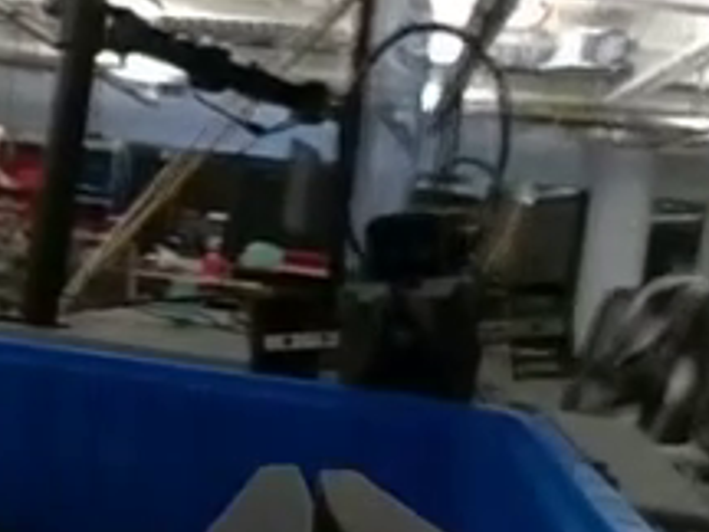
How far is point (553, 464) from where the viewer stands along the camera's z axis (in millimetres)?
436

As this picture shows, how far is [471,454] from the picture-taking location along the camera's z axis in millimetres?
565

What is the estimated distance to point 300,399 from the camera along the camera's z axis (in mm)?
584

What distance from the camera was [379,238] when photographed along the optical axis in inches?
23.27

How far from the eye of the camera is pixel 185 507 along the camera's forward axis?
23.14 inches

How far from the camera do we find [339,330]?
61.5 centimetres

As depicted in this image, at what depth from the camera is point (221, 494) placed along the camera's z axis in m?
0.588

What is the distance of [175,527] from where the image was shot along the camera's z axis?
0.588 m
